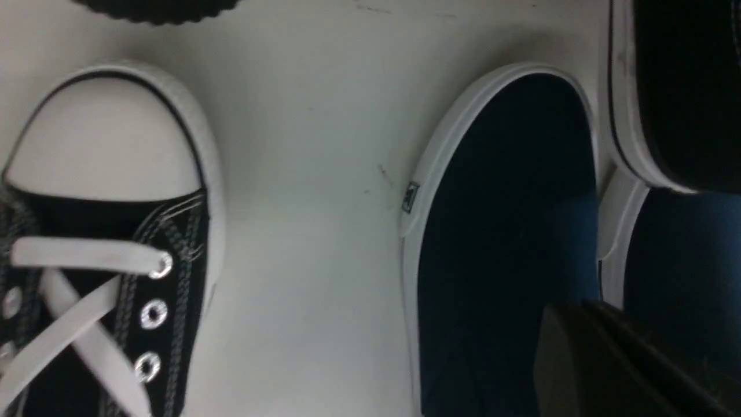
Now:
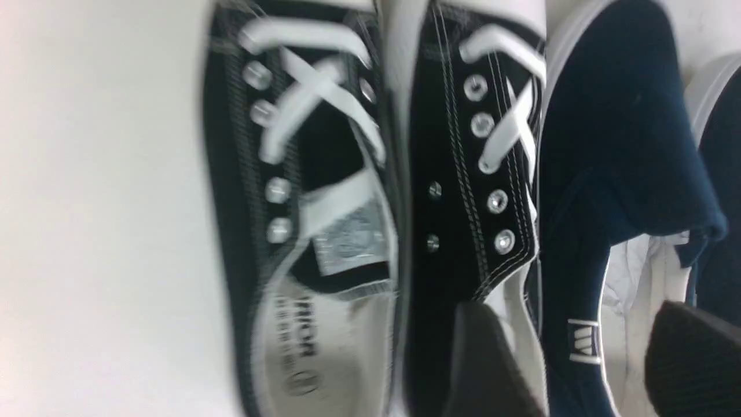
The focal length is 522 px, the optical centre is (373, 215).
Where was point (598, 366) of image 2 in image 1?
out of view
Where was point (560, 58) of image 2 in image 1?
[445, 158]
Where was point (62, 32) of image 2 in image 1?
out of view
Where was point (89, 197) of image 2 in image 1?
out of view
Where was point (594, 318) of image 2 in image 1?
out of view
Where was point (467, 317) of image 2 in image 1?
on the gripper
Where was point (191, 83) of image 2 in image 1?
hidden
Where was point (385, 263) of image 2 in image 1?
out of view
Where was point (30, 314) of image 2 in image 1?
out of view
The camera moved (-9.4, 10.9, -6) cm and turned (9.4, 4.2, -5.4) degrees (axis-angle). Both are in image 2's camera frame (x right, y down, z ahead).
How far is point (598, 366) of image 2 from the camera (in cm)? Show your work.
In image 1: out of view, so can't triangulate
Depth ≈ 26.2 cm
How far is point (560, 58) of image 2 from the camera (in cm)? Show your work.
In image 1: (445, 158)
Lens distortion: small
With the camera's turn undone = (445, 158) rotated by (-9.4, -4.2, 5.4) degrees = (407, 249)
Shift in y = 249 − 58 = 191 px
Pixels from centre = 249 − 215 = 34 px
Depth = (focal length × move down − pixels from centre × move ahead) ÷ shift = (522 × 10.9 − 34 × (-6)) ÷ 191 = (5689.8 − (-204)) ÷ 191 = 5893.8 ÷ 191 = 30.9 cm
